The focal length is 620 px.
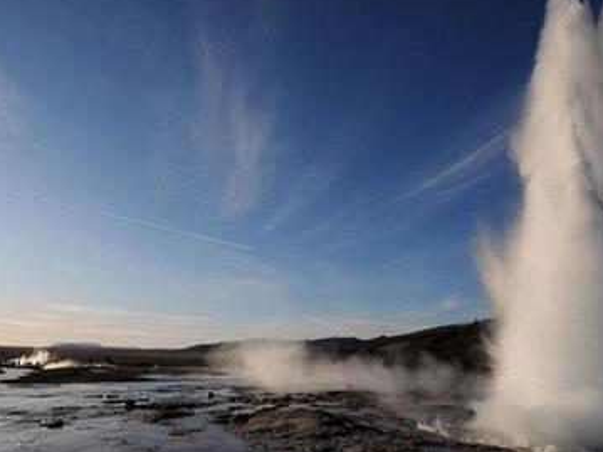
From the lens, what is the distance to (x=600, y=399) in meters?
17.1

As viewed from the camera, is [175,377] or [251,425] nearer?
[251,425]

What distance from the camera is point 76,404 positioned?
3545 cm

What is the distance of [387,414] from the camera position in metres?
27.5

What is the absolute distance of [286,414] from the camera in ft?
77.2

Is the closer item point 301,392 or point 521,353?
point 521,353

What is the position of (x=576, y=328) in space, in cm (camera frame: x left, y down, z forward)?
(-883, 329, 1951)

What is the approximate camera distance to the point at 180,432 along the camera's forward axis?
22.1 m

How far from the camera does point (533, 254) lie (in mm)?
22545

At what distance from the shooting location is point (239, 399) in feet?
125

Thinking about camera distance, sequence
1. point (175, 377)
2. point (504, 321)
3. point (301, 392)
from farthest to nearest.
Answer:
point (175, 377) → point (301, 392) → point (504, 321)

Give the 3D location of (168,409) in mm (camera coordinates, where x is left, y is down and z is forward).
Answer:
(6698, 9262, 30868)

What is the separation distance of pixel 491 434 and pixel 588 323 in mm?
4696

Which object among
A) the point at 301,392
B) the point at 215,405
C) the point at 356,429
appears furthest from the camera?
the point at 301,392

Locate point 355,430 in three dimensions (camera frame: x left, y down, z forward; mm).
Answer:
(-1737, 6625, 19637)

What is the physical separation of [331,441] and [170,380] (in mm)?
49063

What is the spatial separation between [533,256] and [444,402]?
1445 cm

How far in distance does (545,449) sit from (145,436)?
43.3 ft

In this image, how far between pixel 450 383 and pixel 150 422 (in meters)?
33.0

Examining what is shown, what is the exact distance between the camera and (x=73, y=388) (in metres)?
49.2

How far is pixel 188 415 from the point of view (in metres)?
28.4

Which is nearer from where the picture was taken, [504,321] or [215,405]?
[504,321]

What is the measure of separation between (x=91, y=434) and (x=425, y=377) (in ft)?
141
